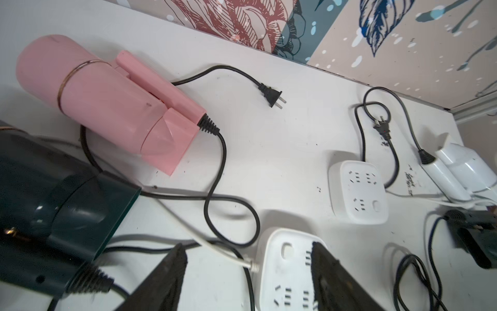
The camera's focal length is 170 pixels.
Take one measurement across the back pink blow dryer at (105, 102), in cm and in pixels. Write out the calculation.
Actual span ~ 10.0 cm
Edge pixels: (90, 129), (133, 56)
Span in the image = sqrt((133 - 90)**2 + (129 - 56)**2) = 85 px
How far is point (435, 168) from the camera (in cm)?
38.8
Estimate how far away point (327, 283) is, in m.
0.076
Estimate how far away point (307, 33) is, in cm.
34.8
